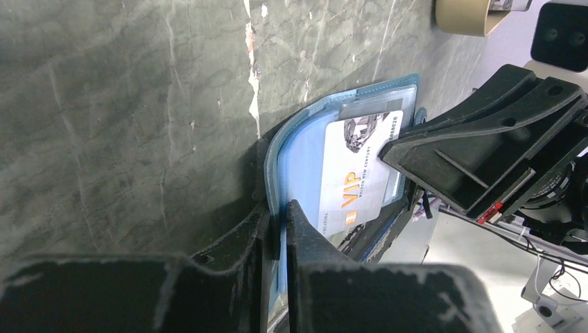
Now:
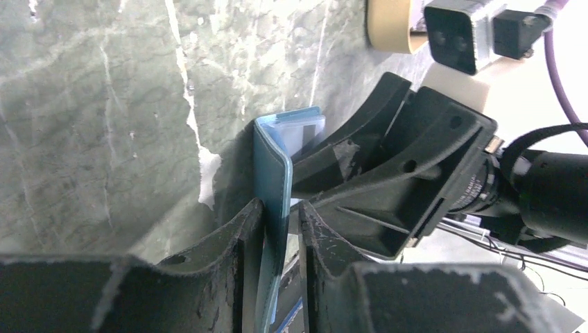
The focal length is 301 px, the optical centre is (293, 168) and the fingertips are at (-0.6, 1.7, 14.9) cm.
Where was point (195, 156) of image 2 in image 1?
[254, 148]
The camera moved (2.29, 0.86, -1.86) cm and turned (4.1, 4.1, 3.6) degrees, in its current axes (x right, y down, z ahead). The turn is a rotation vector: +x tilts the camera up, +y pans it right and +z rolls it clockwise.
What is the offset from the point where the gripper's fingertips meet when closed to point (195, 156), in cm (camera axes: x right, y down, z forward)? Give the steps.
Match in image 1: (254, 148)
Lens distortion: small
Without the rotation = (254, 148) rotated by (-4.1, -4.1, -3.6) degrees = (231, 173)
Disparity in x = 231 - 195 = 36 px
Pixels from centre = 231 - 293 = -62 px
Depth = (focal length × move right - pixels from centre × move ahead) / disparity = (301 × 2.29 - (-62) × (-1.86)) / 36 = (689.29 - 115.32) / 36 = 573.97 / 36 = 15.9 cm
Right of the camera = (x - centre x) × depth / focal length = (195 - 293) × 15.9 / 301 = -5.2 cm
Down from the camera = (y - centre y) × depth / focal length = (156 - 168) × 15.9 / 301 = -0.6 cm
From the fingertips = (right, down, depth) - fingertips = (-5.2, -0.6, 15.9) - (-0.6, 1.7, 14.9) = (-4.6, -2.3, 1.0) cm
Would closing now pinch that exact spot? no
